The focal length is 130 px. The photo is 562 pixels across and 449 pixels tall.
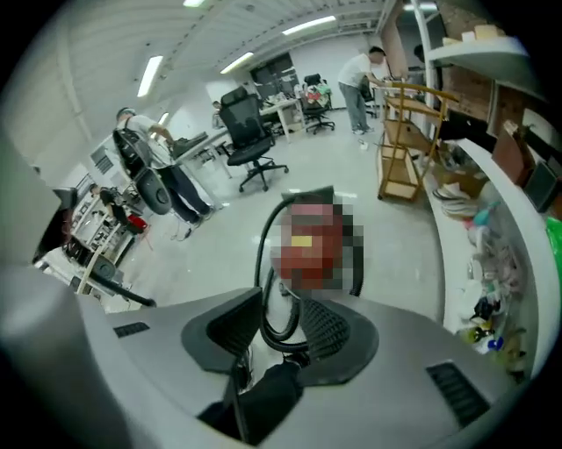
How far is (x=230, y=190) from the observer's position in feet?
6.15

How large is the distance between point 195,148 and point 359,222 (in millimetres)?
1666

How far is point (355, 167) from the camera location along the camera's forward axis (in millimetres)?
1267

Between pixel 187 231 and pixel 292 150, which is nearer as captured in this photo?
pixel 187 231

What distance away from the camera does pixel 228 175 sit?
2233 millimetres

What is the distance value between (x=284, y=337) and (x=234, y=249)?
2.671ft

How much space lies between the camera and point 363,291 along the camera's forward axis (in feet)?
1.95

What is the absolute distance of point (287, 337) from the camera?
433 mm

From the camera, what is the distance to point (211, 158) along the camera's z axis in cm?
402.3

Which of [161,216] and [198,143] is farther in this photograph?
[161,216]

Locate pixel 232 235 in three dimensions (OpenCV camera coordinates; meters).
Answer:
(-0.427, 0.125, 1.231)

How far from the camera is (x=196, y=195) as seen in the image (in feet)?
4.50

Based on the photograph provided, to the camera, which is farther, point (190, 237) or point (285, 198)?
point (190, 237)

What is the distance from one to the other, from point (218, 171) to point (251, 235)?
2419mm

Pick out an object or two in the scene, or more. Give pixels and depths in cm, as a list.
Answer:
- hose (284,334): 44.2 cm

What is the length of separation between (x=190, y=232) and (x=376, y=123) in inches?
152.84

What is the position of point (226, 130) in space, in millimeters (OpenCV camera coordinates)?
(-638, -1180, 1442)

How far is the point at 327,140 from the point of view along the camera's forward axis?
1963mm
